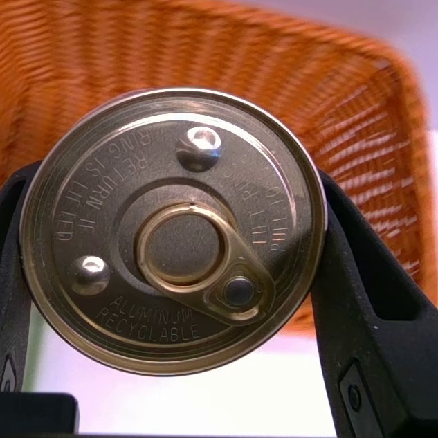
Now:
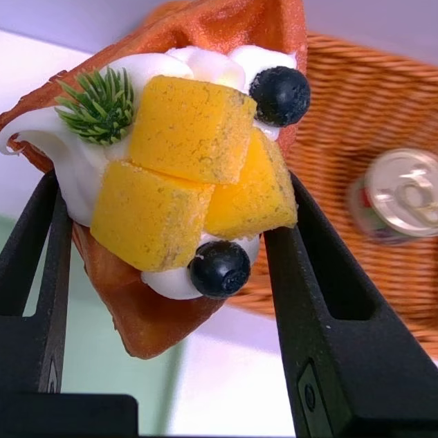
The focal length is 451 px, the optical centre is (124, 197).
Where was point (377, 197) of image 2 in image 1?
hidden
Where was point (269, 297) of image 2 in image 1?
hidden
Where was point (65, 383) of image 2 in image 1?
out of view
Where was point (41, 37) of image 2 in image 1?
out of view
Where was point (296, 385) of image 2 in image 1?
on the gripper
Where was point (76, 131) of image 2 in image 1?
moved
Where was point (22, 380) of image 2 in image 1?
on the gripper
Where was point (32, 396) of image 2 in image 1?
on the gripper
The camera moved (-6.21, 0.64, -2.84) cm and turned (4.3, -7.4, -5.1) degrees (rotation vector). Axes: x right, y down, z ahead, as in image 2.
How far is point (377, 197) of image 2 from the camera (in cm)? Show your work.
Match in image 1: hidden, so can't triangulate
Depth ~ 30.2 cm
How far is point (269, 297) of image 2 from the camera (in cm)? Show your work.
Match in image 1: hidden, so can't triangulate
Depth ~ 24.5 cm
